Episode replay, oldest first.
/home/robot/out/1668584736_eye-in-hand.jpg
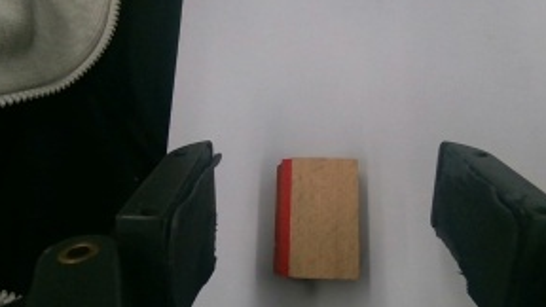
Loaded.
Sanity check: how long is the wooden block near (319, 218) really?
0.035 m
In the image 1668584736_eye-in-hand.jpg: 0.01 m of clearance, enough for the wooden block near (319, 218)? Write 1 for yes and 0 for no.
0
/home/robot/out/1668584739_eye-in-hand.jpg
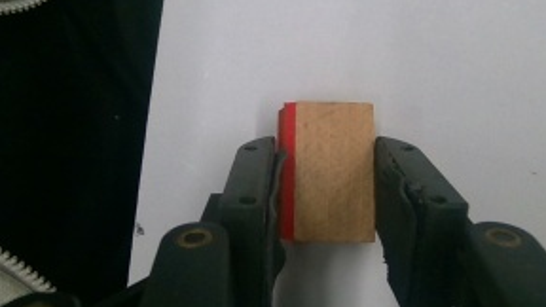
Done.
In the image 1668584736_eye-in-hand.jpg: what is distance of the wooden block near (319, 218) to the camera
0.122 m
